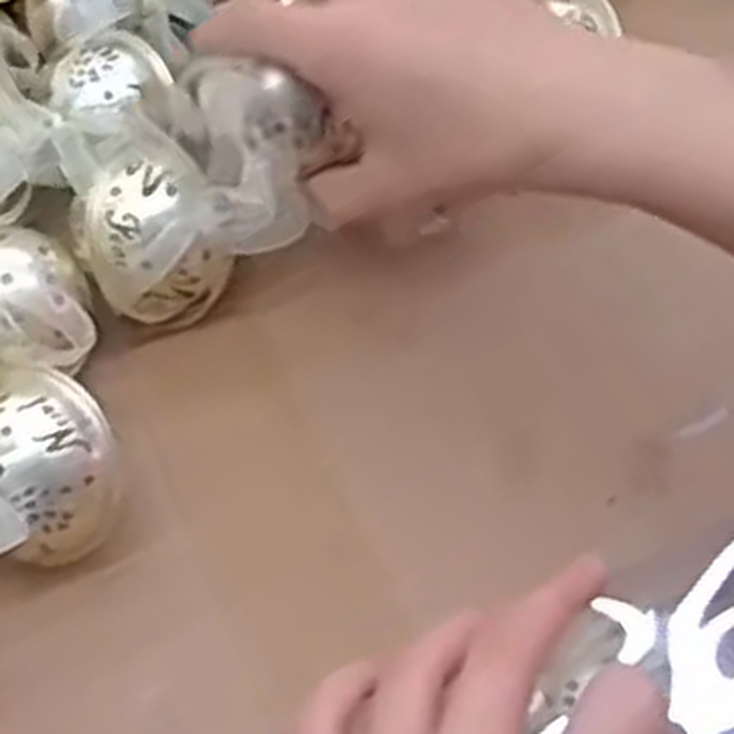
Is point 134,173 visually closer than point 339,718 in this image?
No

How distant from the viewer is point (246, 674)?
0.402 metres

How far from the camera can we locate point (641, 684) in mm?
306

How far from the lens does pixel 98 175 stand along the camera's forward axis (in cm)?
43.1

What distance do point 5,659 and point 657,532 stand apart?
204 mm

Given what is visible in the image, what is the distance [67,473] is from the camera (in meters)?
0.389

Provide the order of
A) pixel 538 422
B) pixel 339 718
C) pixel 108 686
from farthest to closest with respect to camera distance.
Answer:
pixel 538 422, pixel 108 686, pixel 339 718

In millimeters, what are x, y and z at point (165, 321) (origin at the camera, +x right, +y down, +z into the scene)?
(-70, -16, 459)

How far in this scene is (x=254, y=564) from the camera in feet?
1.367

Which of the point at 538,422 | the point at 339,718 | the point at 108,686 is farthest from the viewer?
the point at 538,422

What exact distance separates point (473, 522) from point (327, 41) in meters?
0.158

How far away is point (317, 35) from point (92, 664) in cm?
19.8

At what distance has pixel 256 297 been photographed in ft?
1.527

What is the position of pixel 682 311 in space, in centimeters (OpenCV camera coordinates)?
(11.0, -2.0, 46.4)

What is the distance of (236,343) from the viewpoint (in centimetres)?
45.4

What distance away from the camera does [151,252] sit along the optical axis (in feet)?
1.410

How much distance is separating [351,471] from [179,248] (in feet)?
0.300

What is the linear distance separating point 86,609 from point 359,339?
12.3 centimetres

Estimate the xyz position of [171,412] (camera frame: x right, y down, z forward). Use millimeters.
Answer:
(-65, 15, 443)

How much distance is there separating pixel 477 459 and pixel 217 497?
85mm

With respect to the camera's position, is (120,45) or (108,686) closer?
(108,686)

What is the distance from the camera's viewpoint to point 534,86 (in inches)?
14.41
